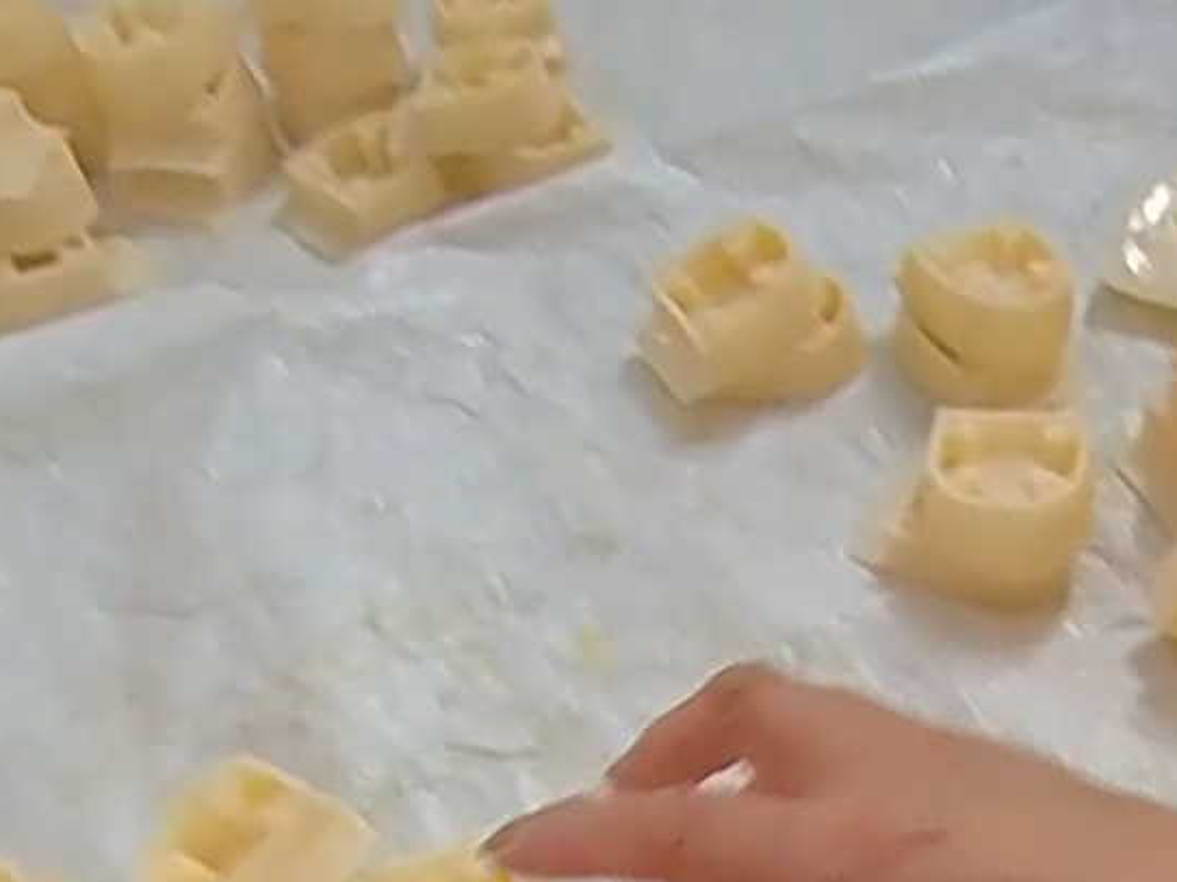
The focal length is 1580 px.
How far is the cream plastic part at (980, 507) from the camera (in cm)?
46.3
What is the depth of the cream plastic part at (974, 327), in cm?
52.3
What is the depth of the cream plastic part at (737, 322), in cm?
52.5
